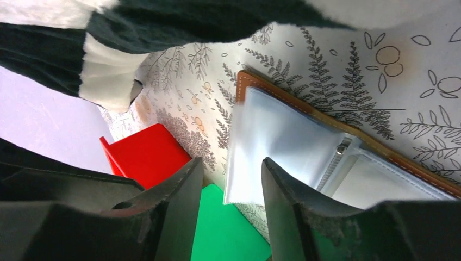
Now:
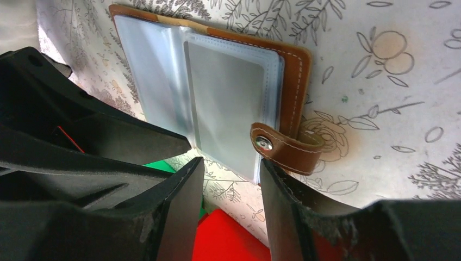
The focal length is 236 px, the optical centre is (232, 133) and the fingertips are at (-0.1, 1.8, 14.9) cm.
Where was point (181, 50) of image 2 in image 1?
[332, 152]
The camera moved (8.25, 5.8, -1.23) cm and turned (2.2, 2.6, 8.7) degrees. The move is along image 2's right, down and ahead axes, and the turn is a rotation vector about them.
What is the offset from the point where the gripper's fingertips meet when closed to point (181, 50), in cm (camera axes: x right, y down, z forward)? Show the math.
Match in image 1: (332, 152)
Lens distortion: small
Without the rotation = (332, 152) rotated by (-2.2, -2.6, -8.7) degrees = (322, 146)
Parallax in x = 322 - 181 = 141 px
Pixels from centre = 322 - 232 = 90 px
Depth = (focal length × move right - pixels from centre × move ahead) / parallax = (236 × 8.25 - 90 × (-1.23)) / 141 = (1947 - (-110.7)) / 141 = 2057.7 / 141 = 14.6 cm
Right of the camera = (x - centre x) × depth / focal length = (181 - 232) × 14.6 / 236 = -3.2 cm
Down from the camera = (y - centre y) × depth / focal length = (50 - 133) × 14.6 / 236 = -5.1 cm
From the fingertips = (right, down, depth) - fingertips = (-3.2, -5.1, 14.6) - (-0.1, 1.8, 14.9) = (-3.1, -6.9, -0.3) cm
Between the fingers? no
